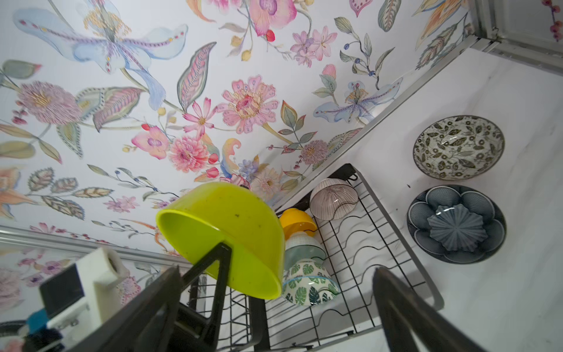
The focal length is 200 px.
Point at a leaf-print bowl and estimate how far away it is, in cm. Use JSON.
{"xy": [458, 148], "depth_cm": 37.2}
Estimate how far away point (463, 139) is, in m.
0.37
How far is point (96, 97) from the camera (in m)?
0.42
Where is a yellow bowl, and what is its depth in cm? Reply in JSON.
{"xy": [296, 220], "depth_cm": 48.1}
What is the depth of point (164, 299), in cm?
8.3
